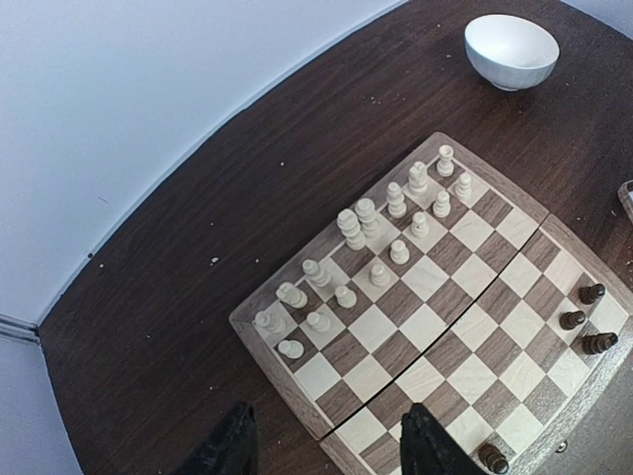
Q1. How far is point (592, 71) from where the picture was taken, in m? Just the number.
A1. 0.327

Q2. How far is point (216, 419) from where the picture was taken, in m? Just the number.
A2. 0.297

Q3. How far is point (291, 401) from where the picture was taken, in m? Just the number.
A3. 0.262

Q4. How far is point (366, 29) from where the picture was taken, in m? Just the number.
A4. 0.463

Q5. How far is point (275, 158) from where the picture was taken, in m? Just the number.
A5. 0.399

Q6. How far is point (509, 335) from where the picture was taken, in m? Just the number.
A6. 0.235

